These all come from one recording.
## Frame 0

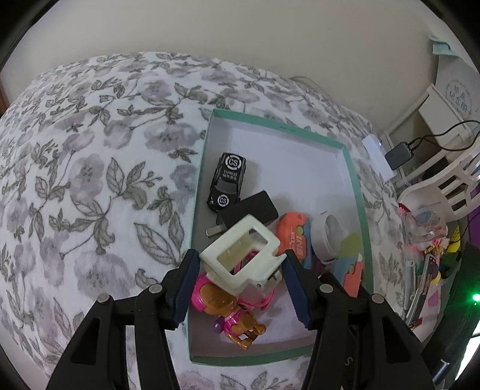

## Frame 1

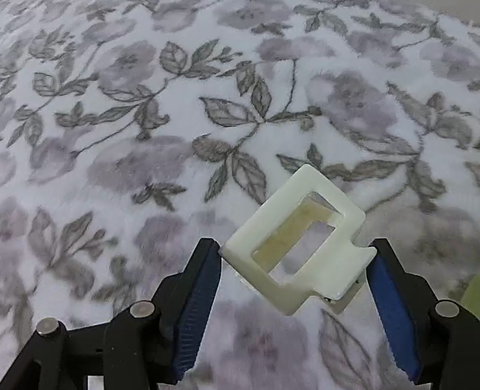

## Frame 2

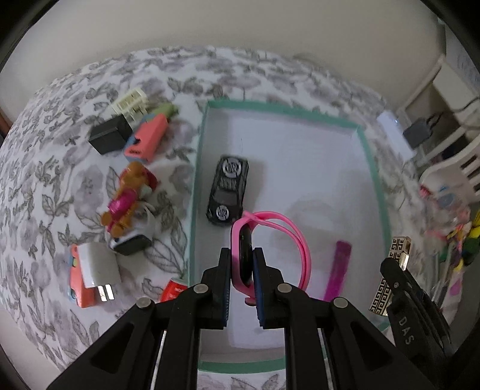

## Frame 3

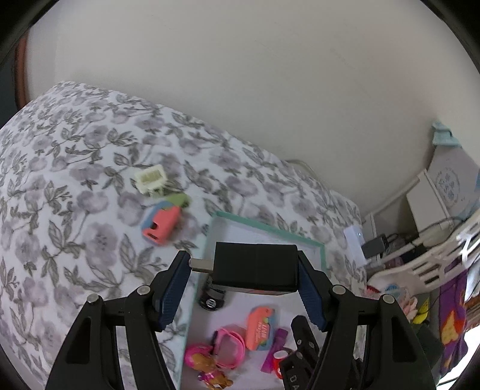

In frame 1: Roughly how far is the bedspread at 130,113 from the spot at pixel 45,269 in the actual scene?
roughly 13.9 centimetres
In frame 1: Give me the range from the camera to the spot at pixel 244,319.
18.1 centimetres from the camera.
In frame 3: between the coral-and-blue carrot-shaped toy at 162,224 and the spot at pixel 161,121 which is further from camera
That would be the spot at pixel 161,121.
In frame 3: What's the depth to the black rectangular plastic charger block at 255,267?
Roughly 10.0 centimetres.
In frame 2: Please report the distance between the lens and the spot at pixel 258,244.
18.3 centimetres from the camera.
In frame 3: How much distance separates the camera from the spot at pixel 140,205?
Roughly 27.7 centimetres.
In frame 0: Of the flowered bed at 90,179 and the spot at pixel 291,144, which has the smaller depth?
The flowered bed at 90,179 is closest.
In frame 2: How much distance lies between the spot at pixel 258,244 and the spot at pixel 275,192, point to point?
They're about 6.0 centimetres apart.
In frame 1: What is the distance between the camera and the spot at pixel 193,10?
The depth is 31.9 centimetres.
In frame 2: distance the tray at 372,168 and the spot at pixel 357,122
About 12.6 centimetres.
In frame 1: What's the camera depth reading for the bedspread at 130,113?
Roughly 25.8 centimetres from the viewpoint.
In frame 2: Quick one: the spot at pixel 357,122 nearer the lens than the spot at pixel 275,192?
no
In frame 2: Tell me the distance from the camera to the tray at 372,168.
20.6 centimetres.
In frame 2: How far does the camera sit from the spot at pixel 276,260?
Approximately 17.9 centimetres.
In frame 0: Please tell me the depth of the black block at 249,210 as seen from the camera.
It's roughly 16.8 centimetres from the lens.
